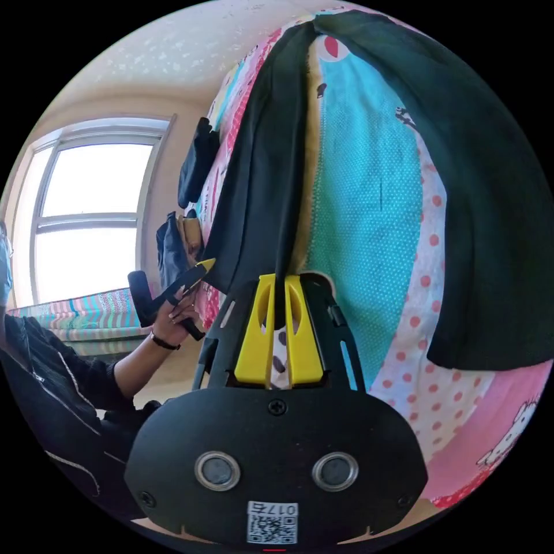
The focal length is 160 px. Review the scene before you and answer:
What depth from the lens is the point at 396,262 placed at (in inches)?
4.13

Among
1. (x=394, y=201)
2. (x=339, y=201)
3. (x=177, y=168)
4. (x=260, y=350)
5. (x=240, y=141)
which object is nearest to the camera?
(x=260, y=350)

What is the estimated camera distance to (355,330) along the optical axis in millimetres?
131

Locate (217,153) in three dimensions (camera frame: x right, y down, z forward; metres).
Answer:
(-0.206, -0.440, 0.425)

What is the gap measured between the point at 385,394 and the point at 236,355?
13.2cm

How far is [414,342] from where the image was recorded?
0.089 meters

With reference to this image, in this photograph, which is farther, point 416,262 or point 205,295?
point 205,295

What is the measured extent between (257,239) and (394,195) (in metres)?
0.174

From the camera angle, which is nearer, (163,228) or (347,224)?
(347,224)

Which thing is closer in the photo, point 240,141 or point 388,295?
point 388,295

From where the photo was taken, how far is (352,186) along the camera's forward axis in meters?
0.123

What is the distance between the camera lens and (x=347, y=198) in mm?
130

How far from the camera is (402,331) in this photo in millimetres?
98

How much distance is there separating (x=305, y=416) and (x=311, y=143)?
0.236 meters

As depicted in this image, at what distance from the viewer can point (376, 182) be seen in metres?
0.107

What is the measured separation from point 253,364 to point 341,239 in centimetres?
12.8

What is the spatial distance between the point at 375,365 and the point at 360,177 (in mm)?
166

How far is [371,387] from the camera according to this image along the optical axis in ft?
0.366

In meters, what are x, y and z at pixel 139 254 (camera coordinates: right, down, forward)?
(-1.169, -0.236, 1.060)

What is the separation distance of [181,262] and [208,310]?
0.153 metres

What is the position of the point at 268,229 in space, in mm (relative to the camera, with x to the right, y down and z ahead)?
(-11, -68, 201)

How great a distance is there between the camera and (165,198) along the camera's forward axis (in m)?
1.090

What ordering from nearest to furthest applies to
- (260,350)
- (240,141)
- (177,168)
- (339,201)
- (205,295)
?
1. (260,350)
2. (339,201)
3. (240,141)
4. (205,295)
5. (177,168)
